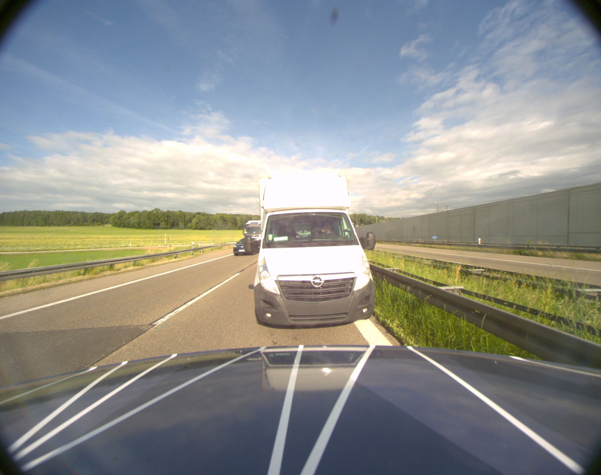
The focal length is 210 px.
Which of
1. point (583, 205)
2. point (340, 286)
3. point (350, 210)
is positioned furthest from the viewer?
point (583, 205)

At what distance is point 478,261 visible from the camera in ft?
46.1

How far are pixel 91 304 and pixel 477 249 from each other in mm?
28901

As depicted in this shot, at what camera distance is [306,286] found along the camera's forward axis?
2.92 metres

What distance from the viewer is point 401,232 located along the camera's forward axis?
50.2 meters

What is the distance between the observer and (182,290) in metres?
7.12

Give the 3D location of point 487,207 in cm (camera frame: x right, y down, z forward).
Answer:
(2417, -416, 2740)

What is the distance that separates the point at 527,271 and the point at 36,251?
70.5 meters

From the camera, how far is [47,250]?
4829 centimetres

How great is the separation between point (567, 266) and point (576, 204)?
1321 centimetres

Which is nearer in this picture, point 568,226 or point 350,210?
point 350,210

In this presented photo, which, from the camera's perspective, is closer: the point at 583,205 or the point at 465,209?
the point at 583,205

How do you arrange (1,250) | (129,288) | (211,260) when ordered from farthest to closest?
(1,250) → (211,260) → (129,288)

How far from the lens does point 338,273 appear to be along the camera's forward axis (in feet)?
10.2

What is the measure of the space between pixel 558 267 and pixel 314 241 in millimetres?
14199

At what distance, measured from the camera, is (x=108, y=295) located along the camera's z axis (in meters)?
6.92

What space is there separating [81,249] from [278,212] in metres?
62.0

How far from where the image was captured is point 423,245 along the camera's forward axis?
31.2 m

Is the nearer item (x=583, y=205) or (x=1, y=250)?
(x=583, y=205)

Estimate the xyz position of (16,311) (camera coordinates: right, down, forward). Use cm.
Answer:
(-750, 188, 555)

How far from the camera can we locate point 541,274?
891 cm

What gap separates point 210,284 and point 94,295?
361 centimetres

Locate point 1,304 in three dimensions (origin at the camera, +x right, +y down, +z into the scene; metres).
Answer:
(-8.91, 1.92, 6.27)
